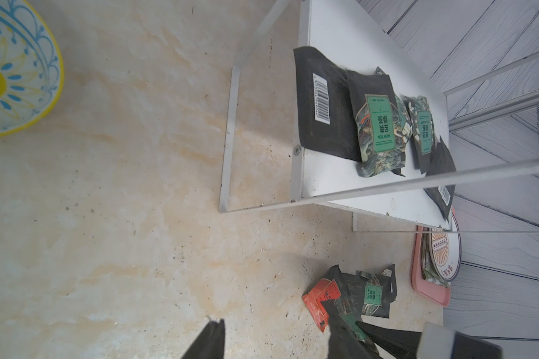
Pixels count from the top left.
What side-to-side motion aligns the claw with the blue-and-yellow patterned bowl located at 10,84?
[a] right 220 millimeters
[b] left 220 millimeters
b

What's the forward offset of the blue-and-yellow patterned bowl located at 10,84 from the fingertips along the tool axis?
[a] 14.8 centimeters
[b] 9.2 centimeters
a

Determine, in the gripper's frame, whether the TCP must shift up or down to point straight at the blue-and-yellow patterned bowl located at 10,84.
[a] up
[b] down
a

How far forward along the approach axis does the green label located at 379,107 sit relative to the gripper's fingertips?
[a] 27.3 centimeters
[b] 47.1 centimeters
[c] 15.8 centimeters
c

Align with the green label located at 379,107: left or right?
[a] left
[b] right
b

